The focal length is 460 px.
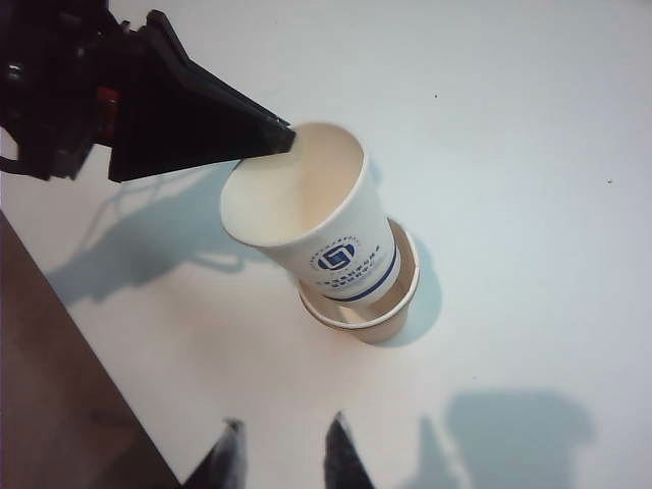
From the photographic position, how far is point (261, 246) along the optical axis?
7.95 inches

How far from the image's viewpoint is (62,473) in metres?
1.12

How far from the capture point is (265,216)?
0.785 ft

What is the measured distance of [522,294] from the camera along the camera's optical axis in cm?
35.0

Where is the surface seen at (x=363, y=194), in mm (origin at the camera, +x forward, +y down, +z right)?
(203, -21, 14)

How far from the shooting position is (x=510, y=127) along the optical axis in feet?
1.34

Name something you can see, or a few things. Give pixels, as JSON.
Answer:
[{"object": "tilted cup", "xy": [316, 219]}]

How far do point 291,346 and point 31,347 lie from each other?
121.3cm

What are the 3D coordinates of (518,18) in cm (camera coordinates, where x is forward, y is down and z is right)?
(45.3, -21.8, 18.1)

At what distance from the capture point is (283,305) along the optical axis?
1.260 feet

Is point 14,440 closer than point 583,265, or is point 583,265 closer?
point 583,265

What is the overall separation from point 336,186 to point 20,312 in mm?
1409

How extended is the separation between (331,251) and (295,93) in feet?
1.01

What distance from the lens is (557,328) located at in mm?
336

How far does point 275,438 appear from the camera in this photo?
344mm

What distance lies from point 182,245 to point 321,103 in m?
0.19

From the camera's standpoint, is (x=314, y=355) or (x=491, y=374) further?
(x=314, y=355)

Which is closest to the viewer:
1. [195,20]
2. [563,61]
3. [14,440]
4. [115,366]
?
[115,366]
